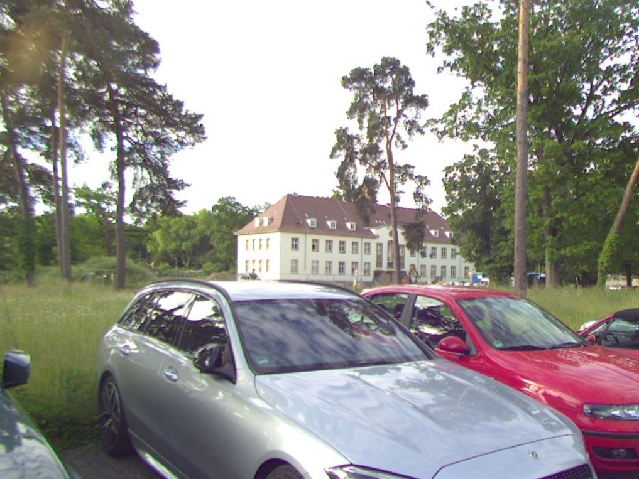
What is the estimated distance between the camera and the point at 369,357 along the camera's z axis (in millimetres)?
3903

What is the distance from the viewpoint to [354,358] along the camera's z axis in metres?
3.93

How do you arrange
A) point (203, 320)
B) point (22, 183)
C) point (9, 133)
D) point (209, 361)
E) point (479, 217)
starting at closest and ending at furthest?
point (209, 361) → point (203, 320) → point (9, 133) → point (22, 183) → point (479, 217)

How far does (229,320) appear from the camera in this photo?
3993mm

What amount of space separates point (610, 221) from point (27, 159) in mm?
45105

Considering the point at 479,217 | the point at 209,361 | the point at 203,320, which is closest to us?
the point at 209,361

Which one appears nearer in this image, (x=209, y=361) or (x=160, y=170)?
(x=209, y=361)

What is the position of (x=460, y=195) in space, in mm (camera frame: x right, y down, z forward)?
(16835, -5026, 73507)

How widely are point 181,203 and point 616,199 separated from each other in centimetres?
3168

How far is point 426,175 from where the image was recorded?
57822 mm

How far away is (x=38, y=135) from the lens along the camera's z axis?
51.1 m

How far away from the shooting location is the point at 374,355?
155 inches

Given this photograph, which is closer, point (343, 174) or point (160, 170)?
point (160, 170)

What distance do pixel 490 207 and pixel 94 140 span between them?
45456 millimetres

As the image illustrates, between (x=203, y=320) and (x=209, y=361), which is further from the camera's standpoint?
(x=203, y=320)

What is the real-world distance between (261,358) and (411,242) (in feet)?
178

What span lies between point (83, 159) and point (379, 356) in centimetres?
4765

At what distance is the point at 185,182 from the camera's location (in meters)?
49.4

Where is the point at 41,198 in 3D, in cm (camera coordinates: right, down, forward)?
(-2116, -290, 5122)

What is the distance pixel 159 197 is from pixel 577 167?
31560 mm

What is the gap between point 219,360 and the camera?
352cm

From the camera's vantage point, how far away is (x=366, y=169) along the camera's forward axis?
190 feet

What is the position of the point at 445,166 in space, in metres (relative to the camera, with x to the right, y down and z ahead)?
(15.53, -8.65, 76.21)
